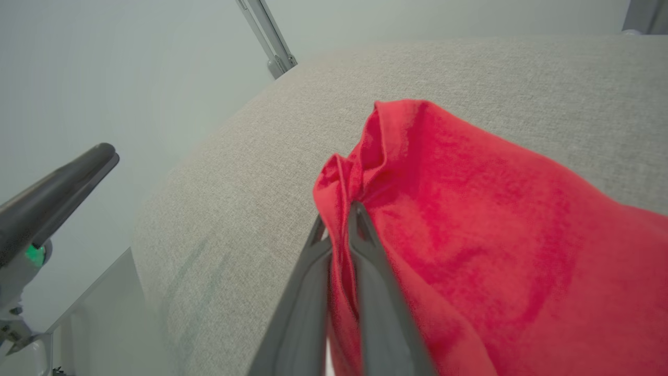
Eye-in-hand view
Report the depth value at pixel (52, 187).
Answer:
It's about 0.138 m away.
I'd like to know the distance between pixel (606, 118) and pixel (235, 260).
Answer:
Approximately 0.301 m.
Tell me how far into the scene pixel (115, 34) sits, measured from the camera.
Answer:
Close to 0.597 m.
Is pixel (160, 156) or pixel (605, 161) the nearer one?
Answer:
That's pixel (605, 161).
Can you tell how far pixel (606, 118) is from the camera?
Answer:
Roughly 0.168 m.
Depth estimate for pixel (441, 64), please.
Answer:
That's 0.296 m.
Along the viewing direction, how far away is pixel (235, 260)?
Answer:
Roughly 0.229 m.
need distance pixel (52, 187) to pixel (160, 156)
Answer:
I'd say 0.679 m.
